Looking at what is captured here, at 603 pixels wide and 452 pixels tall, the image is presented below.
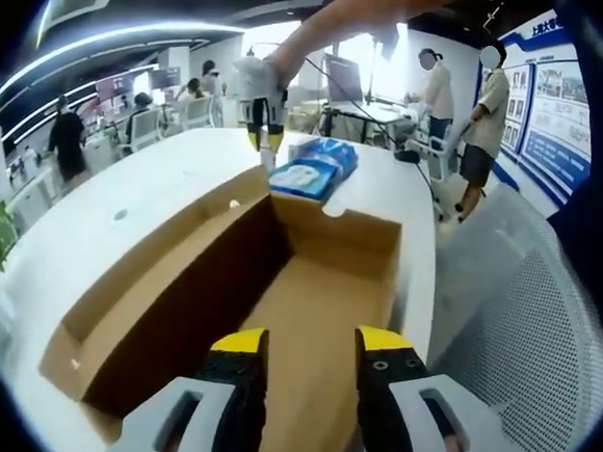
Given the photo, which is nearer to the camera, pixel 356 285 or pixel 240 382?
pixel 240 382

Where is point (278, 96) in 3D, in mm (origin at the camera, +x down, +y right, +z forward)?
(-222, -42, 328)

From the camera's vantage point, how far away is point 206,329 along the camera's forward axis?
0.604 feet

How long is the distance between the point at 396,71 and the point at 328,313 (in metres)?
4.655

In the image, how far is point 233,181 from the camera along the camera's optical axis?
28.9cm

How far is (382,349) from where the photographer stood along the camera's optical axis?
0.079m

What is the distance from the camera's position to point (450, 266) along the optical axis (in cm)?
26.6

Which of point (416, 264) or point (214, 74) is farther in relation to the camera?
point (214, 74)

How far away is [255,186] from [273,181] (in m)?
0.126

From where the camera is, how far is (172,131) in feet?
8.484

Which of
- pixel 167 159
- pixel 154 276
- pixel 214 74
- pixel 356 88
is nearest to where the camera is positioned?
pixel 154 276

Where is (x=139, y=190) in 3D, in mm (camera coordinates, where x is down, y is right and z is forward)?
(-98, -433, 465)

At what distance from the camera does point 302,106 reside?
229.5 cm

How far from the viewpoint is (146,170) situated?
0.576 meters

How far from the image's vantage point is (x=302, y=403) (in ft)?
0.480

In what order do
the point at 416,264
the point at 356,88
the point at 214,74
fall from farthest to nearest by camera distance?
the point at 214,74 → the point at 356,88 → the point at 416,264

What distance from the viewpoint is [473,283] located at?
0.207 metres

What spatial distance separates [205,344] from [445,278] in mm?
320

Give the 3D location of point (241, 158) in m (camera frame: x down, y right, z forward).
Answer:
(-0.195, -0.174, 0.599)

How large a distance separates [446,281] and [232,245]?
11.25 inches

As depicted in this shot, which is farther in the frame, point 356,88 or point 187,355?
point 356,88

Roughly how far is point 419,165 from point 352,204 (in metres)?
0.374

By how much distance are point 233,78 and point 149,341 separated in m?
0.352
